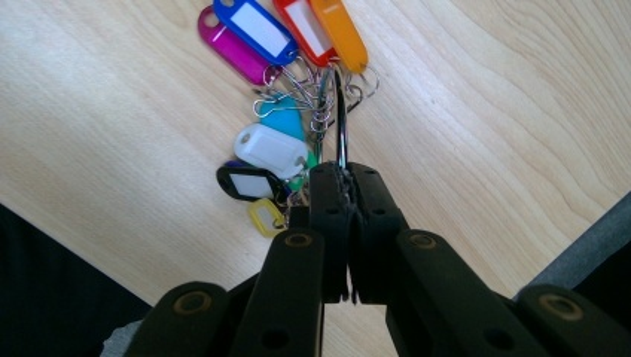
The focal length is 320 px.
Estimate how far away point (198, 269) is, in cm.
19.5
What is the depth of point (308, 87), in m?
0.177
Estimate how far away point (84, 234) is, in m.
0.180
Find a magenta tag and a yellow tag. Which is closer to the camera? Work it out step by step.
Magenta tag: pixel (246, 61), depth ≈ 16.6 cm
Yellow tag: pixel (268, 219), depth ≈ 18.7 cm
Compare the depths: 16.6 < 18.7
Closer to the camera: magenta tag
